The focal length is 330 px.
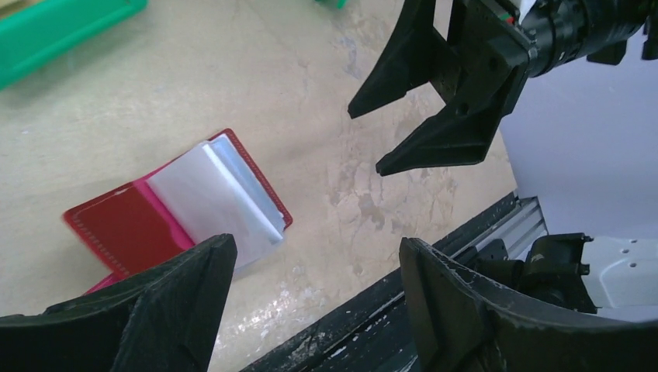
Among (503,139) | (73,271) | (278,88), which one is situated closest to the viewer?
(73,271)

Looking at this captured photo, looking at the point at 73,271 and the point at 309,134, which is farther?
the point at 309,134

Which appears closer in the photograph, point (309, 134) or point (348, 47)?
point (309, 134)

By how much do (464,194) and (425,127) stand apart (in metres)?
0.330

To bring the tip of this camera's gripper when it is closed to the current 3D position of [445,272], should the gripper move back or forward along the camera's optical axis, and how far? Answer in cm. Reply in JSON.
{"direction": "back", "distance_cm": 5.0}

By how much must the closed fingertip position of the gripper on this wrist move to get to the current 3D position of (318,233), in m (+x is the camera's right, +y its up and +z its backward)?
(-0.008, -0.021, -0.191)

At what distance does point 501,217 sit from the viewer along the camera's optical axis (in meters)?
0.589

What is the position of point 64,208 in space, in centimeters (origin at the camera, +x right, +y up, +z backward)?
(-17.9, -1.3, -21.8)

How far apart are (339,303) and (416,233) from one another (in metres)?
0.151

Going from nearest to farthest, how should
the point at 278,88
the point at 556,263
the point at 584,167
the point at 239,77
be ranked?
the point at 239,77 → the point at 278,88 → the point at 556,263 → the point at 584,167

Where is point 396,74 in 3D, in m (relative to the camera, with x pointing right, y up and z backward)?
(0.051, 0.094, -0.272)

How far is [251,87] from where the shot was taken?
12.70 inches

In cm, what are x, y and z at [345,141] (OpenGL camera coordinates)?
(1.3, 5.5, -38.6)

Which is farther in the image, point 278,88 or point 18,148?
point 278,88

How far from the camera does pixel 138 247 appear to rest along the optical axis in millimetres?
204

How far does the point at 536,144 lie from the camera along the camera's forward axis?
2.114ft

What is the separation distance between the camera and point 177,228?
0.800 ft

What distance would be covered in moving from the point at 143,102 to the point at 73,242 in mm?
114

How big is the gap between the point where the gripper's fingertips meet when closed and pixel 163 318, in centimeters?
7.3

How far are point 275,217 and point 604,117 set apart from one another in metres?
0.592

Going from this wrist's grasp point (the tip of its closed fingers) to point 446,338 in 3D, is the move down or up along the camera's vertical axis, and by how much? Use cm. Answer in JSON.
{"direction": "down", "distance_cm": 1.7}

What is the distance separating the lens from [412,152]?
242 millimetres

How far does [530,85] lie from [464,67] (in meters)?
0.490

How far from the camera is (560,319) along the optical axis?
60 millimetres

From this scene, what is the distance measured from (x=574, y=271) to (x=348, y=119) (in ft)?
0.972

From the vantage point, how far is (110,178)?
0.777 ft

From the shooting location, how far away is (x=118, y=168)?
241 mm
